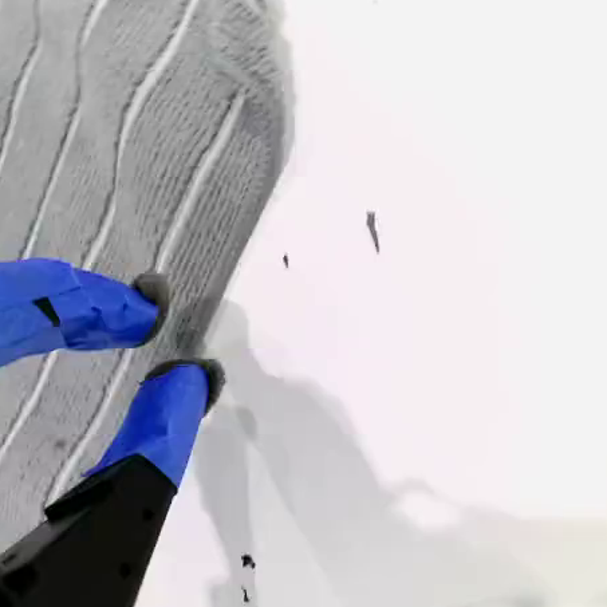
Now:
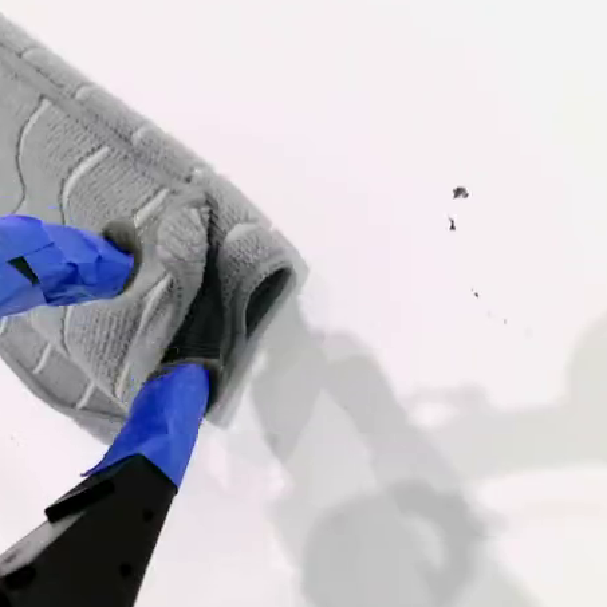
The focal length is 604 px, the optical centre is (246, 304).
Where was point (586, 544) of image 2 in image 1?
out of view
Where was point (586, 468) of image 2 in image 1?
out of view
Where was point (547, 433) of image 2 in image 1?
out of view
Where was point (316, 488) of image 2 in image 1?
out of view
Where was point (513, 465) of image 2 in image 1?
out of view
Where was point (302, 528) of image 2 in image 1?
out of view
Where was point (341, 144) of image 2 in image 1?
hidden
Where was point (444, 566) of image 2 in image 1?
out of view
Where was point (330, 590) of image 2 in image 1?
out of view
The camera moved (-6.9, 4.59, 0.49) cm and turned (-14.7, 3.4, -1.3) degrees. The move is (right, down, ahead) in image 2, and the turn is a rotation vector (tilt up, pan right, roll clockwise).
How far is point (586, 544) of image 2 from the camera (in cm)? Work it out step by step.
Same point in image 1: out of view, so can't triangulate
Depth ≈ 15.8 cm
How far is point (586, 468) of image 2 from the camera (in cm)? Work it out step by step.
Same point in image 1: out of view, so can't triangulate
Depth ≈ 15.6 cm
